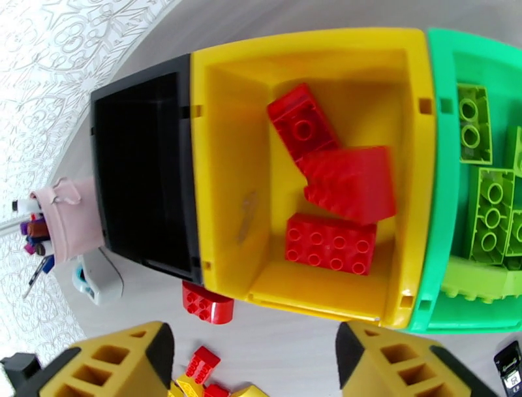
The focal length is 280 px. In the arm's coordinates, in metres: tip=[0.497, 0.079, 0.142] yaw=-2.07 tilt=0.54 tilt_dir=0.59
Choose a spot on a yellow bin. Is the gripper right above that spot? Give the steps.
Yellow bin: at (368, 76)
Where the gripper would land: (332, 245)
Offset right in the image ≈ 0.018 m
Offset up in the image ≈ 0.110 m
Image right, in the arm's axes = (cos(yaw), sin(yaw)) = (cos(-2.07), sin(-2.07)) = (-0.479, -0.878)
Image up, in the arm's axes = (-sin(yaw), cos(yaw)) = (0.878, -0.479)
Move = offset right × image right + offset up × image up = 0.018 × (-0.479, -0.878) + 0.110 × (0.878, -0.479) = (0.088, -0.068) m
Target = tip + move = (0.497, 0.079) + (0.088, -0.068) = (0.585, 0.011) m
Length of the move = √(0.088² + (-0.068)²) = 0.111 m
Lined up (within 0.02 m)? 0.111 ≥ 0.02, so no
